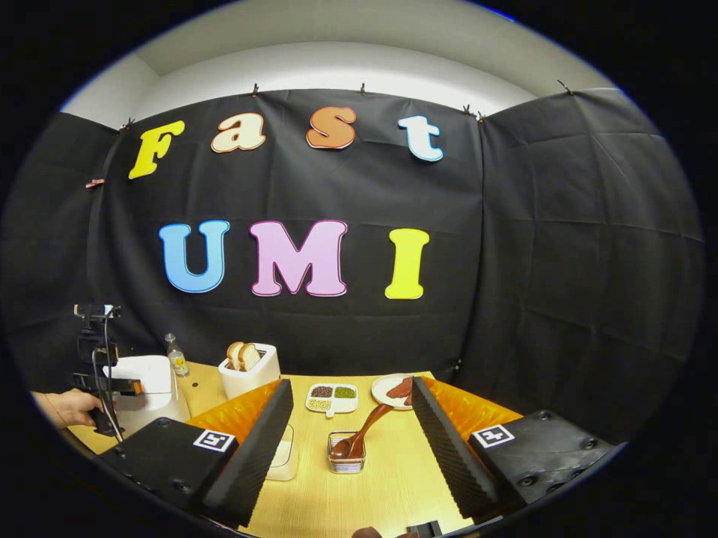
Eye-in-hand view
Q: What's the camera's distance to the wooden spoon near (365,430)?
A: 39.9 centimetres.
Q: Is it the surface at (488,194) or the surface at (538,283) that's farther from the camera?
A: The surface at (488,194).
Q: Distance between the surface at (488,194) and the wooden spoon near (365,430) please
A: 114.8 centimetres.
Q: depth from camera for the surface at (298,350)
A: 89.4 centimetres.
